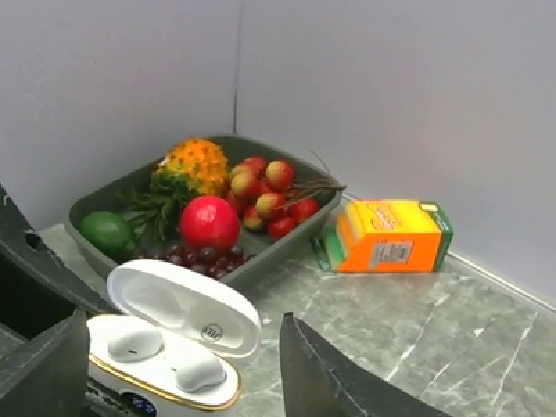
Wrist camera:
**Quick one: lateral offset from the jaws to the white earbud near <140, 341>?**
left: 13 millimetres

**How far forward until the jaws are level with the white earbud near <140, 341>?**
7 millimetres

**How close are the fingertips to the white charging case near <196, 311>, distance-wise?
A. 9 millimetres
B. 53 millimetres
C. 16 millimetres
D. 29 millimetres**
D. 29 millimetres

